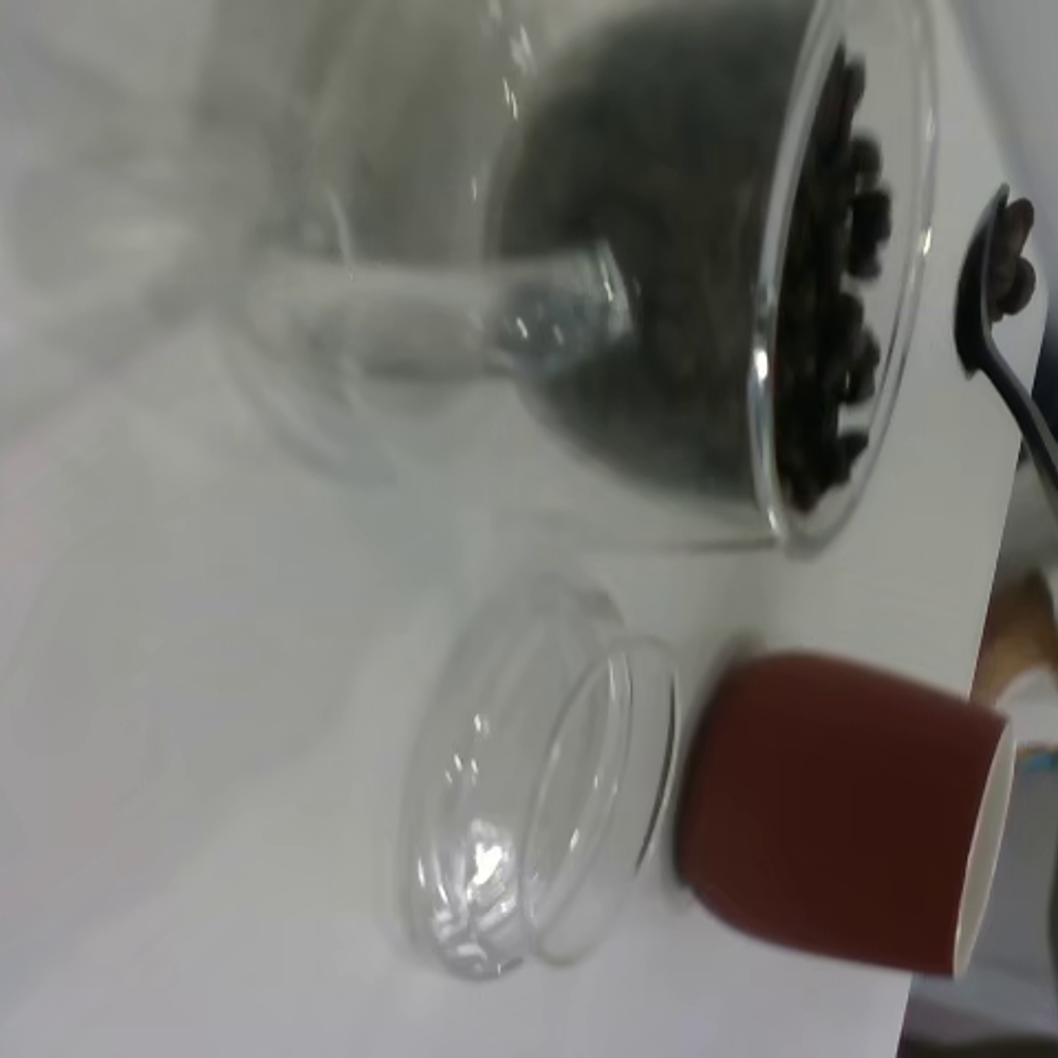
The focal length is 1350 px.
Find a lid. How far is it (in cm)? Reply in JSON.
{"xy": [549, 732], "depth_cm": 31.3}
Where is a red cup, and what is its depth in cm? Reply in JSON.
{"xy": [847, 792], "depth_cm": 38.4}
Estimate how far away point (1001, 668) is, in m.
1.054
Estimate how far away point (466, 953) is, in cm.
29.6
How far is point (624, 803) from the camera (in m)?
0.365
